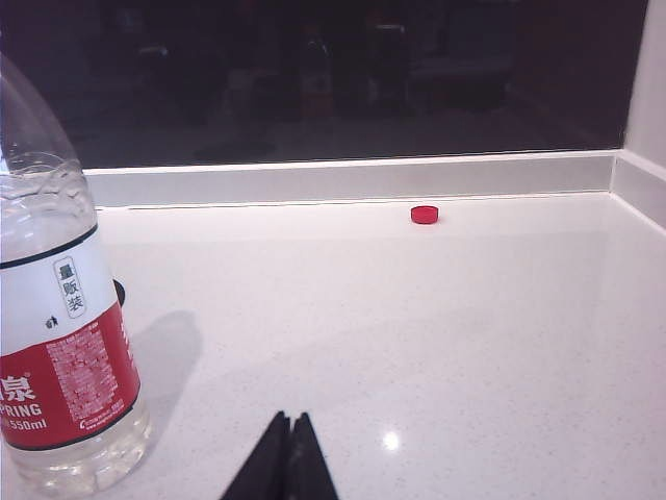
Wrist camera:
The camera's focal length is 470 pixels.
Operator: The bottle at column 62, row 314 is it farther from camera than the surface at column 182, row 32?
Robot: No
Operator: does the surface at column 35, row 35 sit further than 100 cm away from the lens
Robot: No
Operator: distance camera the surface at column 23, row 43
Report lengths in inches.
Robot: 24.1
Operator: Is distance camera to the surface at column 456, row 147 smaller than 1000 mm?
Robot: Yes
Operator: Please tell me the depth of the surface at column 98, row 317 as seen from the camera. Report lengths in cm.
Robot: 21.3
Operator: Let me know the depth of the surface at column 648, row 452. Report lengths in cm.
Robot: 24.0
